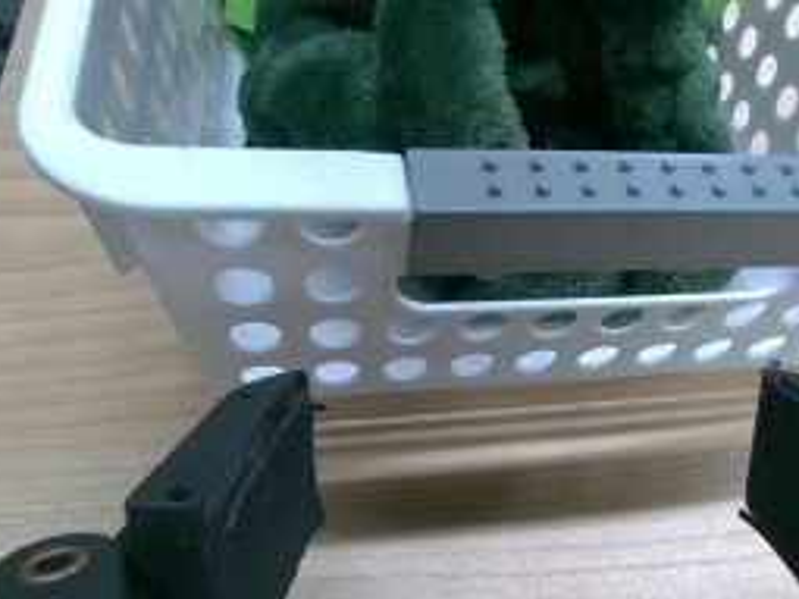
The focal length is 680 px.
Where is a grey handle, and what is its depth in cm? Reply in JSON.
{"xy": [668, 208], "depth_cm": 9.2}
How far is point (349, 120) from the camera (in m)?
0.141
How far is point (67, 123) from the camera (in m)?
0.083
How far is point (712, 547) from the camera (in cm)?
14.8
